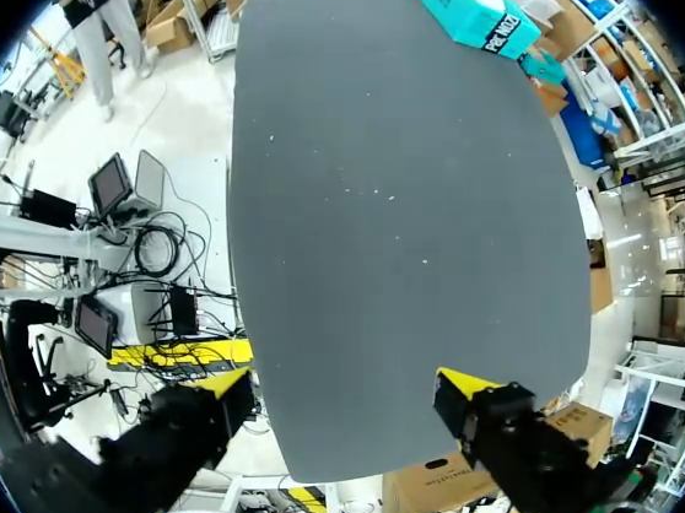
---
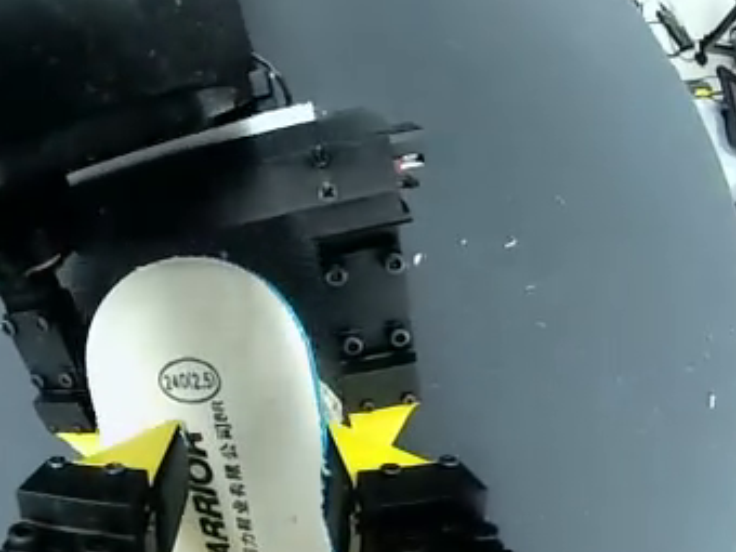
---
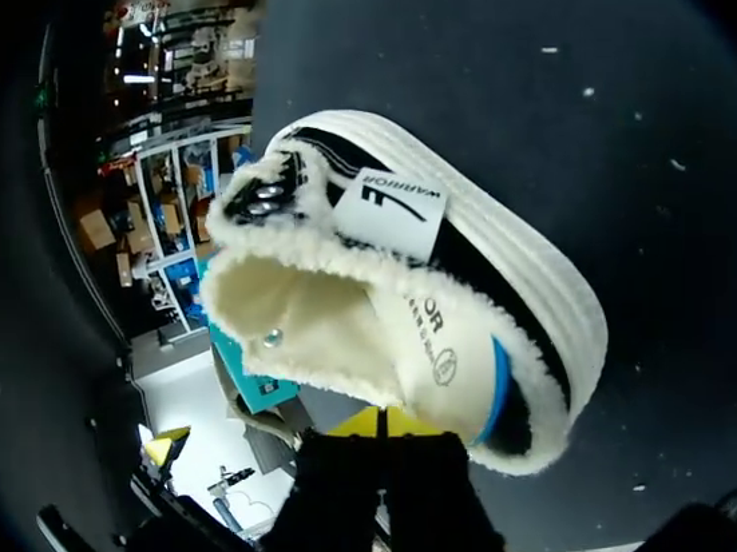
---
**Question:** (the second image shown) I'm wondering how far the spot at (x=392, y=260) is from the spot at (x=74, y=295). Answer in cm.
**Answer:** Just about 9.4 centimeters.

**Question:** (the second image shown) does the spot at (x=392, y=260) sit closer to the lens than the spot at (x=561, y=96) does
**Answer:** Yes

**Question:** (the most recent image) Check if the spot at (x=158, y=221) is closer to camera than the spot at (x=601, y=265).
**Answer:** No

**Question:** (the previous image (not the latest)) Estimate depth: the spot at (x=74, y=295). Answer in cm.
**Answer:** Roughly 11.7 centimeters from the viewpoint.

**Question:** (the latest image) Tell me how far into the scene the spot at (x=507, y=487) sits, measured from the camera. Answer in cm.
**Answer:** The depth is 13.2 centimeters.

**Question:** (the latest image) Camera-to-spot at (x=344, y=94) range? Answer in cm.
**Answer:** Somewhere near 17.8 centimeters.

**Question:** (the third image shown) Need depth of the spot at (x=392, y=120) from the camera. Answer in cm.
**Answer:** About 14.7 centimeters.

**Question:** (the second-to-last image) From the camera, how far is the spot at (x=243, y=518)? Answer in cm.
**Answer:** 9.3 centimeters from the camera.

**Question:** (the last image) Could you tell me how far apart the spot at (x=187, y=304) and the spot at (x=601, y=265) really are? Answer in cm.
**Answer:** Roughly 385.6 centimeters.

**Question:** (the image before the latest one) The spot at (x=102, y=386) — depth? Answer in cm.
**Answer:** Depth: 10.1 centimeters.

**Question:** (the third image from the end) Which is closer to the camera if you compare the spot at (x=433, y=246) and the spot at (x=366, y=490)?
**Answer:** I'd say the spot at (x=433, y=246).

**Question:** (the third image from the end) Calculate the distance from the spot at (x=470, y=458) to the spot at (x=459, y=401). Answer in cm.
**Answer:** The distance is about 2.2 centimeters.

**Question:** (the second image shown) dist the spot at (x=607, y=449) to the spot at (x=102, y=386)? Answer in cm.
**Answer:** 18.5 centimeters or so.

